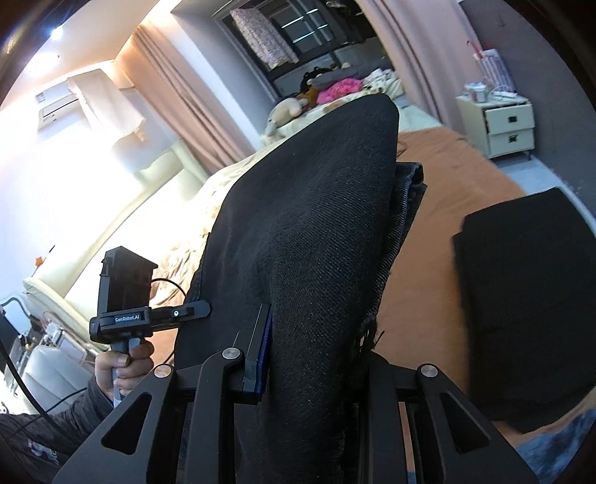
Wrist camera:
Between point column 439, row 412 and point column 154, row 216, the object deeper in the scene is point column 154, row 216.
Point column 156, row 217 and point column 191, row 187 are 0.37 m apart.
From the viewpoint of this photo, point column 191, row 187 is 1.60 m away.
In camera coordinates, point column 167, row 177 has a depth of 1.48 m.
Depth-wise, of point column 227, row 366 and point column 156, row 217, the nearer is point column 227, row 366.
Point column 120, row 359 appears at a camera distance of 0.18 m.
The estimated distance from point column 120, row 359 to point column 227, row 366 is 0.21 m.
